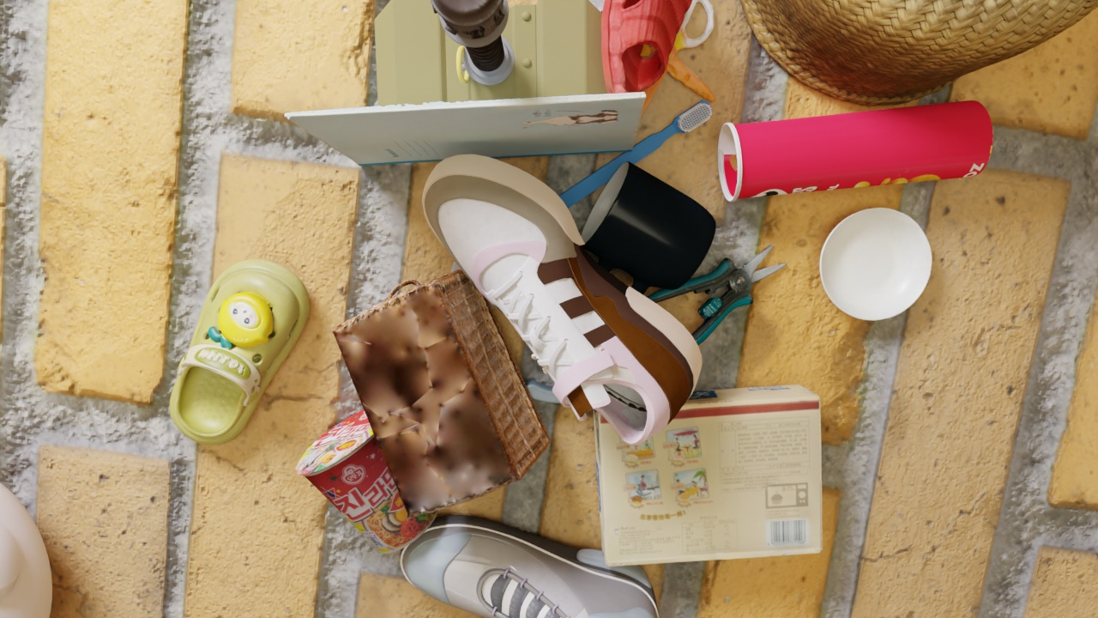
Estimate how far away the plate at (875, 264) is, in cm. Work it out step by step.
Edge pixels: (819, 264), (932, 264)
Real span ≈ 10.6 cm
Span in pixels = 932 − 819 = 113 px
Focal length ≈ 790 px
Depth = focal length × real span ÷ span in pixels = 790 × 10.6 ÷ 113 = 74.1 cm
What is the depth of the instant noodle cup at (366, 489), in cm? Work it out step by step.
Edge pixels: (325, 432), (404, 546)
Real span ≈ 12.8 cm
Span in pixels = √((404 − 325)² + (546 − 432)²) = 139 px
Depth = focal length × real span ÷ span in pixels = 790 × 12.8 ÷ 139 = 72.7 cm
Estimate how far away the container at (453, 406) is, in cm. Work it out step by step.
Edge pixels: (400, 284), (490, 491)
Real span ≈ 19.8 cm
Span in pixels = √((490 − 400)² + (491 − 284)²) = 226 px
Depth = focal length × real span ÷ span in pixels = 790 × 19.8 ÷ 226 = 69.2 cm
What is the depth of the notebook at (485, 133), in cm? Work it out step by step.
Edge pixels: (287, 119), (643, 101)
Real span ≈ 28.6 cm
Span in pixels = √((643 − 287)² + (119 − 101)²) = 356 px
Depth = focal length × real span ÷ span in pixels = 790 × 28.6 ÷ 356 = 63.5 cm
